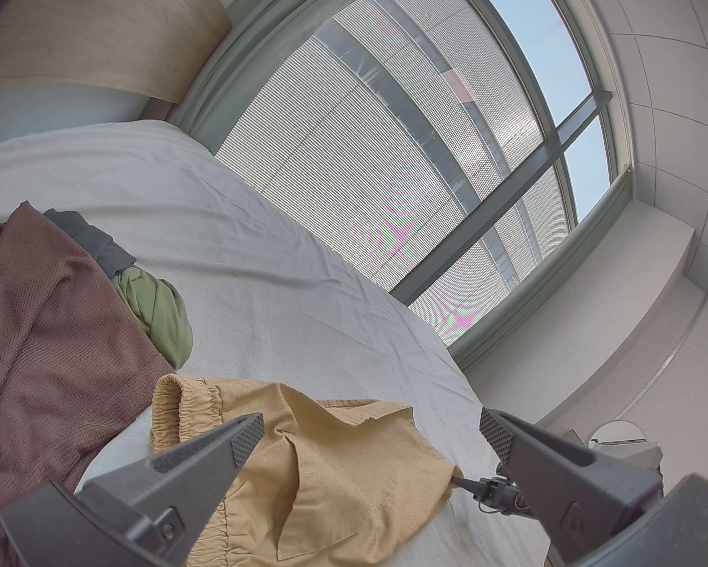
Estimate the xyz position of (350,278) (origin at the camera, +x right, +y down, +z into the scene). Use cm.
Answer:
(-1.7, -2.1, 100.7)

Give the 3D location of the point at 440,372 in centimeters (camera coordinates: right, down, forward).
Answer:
(37.8, 38.8, 94.3)

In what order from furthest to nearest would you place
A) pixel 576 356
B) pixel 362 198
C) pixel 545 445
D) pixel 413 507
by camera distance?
pixel 576 356
pixel 362 198
pixel 413 507
pixel 545 445

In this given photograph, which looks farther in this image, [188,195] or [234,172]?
[234,172]

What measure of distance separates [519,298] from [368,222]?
135.9 centimetres

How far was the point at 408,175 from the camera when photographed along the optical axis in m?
1.198

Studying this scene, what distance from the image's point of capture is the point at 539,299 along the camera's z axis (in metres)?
1.687

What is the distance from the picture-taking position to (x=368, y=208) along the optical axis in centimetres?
124.1

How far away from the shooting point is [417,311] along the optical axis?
1.599 metres

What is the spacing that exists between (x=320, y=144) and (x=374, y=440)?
1.151 meters

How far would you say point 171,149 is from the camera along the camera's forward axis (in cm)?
56.6

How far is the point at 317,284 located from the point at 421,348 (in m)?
0.591

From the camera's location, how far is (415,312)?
1601 millimetres

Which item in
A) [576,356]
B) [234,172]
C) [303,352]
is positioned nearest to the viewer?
[303,352]

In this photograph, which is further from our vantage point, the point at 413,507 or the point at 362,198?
the point at 362,198

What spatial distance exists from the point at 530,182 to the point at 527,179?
35 mm

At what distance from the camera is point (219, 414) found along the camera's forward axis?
0.138 meters

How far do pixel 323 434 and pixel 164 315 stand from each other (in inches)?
8.72

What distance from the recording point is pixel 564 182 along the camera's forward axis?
1399 mm

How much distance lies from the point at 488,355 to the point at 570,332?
30.31 inches

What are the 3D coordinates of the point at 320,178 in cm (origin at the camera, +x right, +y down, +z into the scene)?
(-16.6, -51.3, 109.4)

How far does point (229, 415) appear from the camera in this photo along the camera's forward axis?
14.2cm
